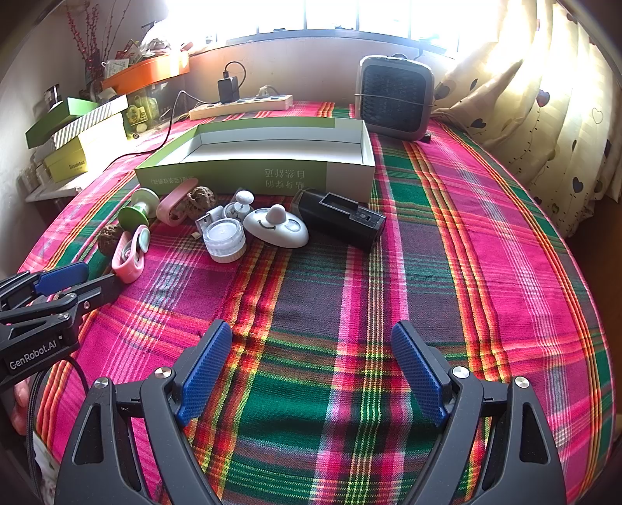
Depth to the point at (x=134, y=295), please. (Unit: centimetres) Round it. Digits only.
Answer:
13
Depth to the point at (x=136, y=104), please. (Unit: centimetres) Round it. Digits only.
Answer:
44
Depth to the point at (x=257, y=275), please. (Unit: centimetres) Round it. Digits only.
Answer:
15
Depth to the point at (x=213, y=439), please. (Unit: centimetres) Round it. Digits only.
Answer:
8
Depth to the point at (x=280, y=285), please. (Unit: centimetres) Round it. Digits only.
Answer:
14
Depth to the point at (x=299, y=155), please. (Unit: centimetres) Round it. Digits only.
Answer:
26
